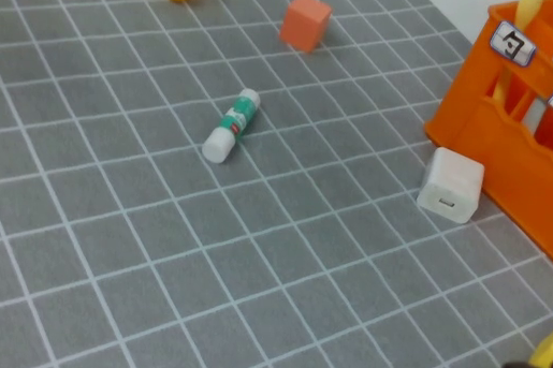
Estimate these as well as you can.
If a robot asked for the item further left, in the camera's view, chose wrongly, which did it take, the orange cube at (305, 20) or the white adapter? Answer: The white adapter.
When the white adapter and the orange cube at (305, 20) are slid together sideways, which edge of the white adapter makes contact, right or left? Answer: Left.
